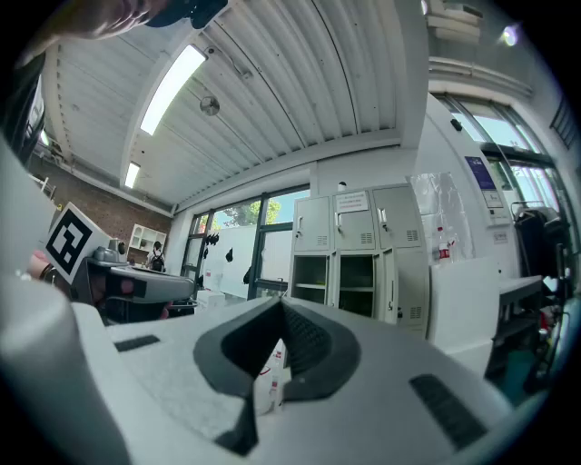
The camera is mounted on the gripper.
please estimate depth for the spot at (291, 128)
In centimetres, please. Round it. 149 cm
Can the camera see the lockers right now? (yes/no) yes
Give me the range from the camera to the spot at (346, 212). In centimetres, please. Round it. 91 cm
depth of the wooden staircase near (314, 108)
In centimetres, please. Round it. I can't spot any wooden staircase.
